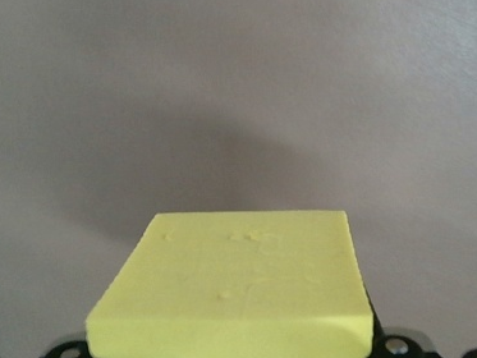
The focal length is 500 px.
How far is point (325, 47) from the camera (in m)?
0.23
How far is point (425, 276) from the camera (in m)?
0.24
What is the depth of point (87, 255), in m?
0.26
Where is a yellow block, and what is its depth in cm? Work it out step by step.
Position in the image: (233, 317)
Endpoints: (88, 317), (371, 317)
Apparent size = 371 - 88 = 283 px
Actual size ≈ 6.0 cm
Distance from the camera = focal length * actual size / apparent size = 500 * 6.0 / 283 = 10.6 cm
